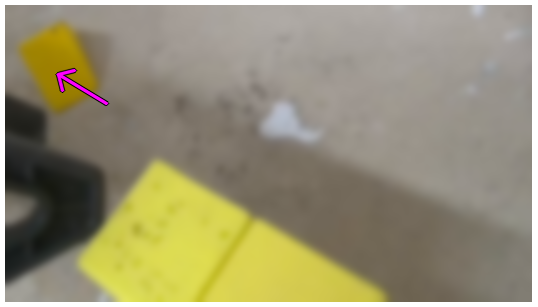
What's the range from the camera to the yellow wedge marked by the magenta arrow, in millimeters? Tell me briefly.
Approximately 288 millimetres.
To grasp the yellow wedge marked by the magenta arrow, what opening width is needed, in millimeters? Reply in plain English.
The yellow wedge marked by the magenta arrow: about 32 millimetres.
